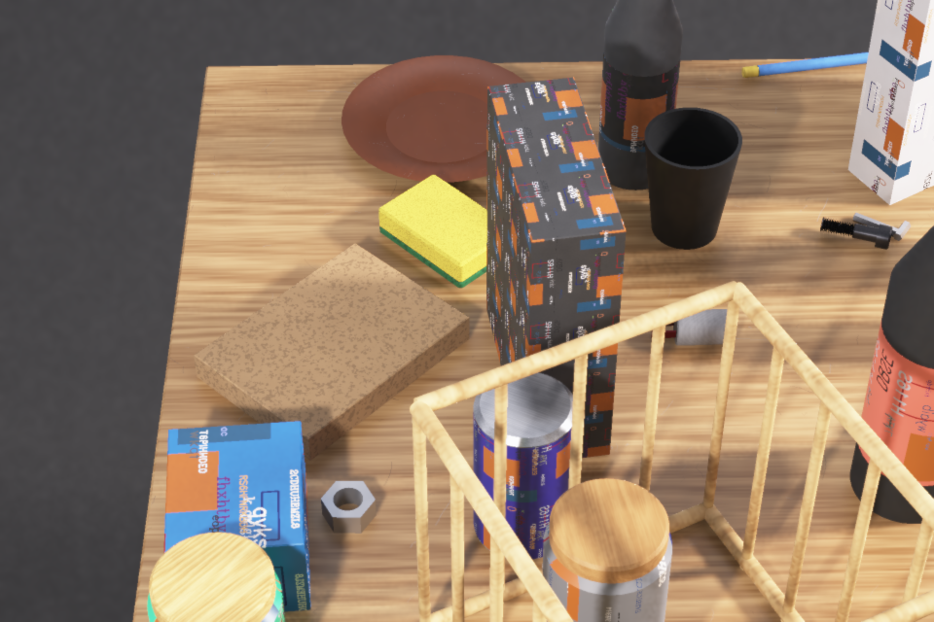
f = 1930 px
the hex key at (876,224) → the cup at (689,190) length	17 cm.
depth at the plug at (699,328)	142 cm.
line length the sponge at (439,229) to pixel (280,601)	41 cm.
